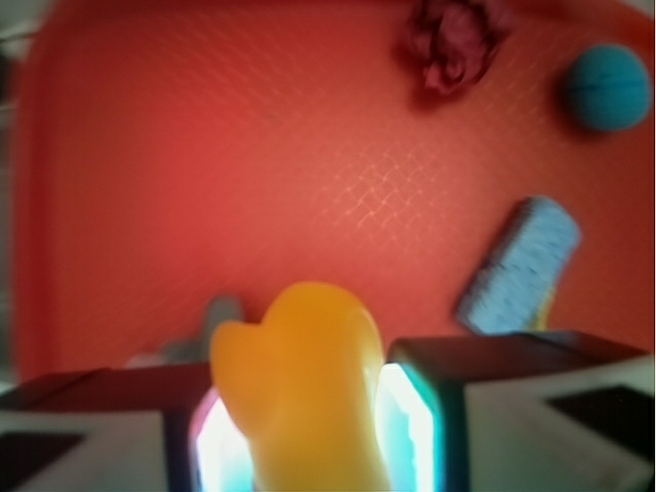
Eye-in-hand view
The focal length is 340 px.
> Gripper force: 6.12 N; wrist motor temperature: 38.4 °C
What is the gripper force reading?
The gripper force is 6.12 N.
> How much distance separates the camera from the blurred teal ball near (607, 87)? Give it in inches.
5.0 inches.
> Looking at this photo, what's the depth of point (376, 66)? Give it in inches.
6.0 inches.
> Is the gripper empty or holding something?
Holding something
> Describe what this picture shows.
A gripper has a smooth orange-yellow object between its jaws above a red surface, where a teal ball, a crumpled dark red item and a light blue block-like piece lie.
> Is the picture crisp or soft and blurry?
Soft and blurry
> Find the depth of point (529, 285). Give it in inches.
5.6 inches.
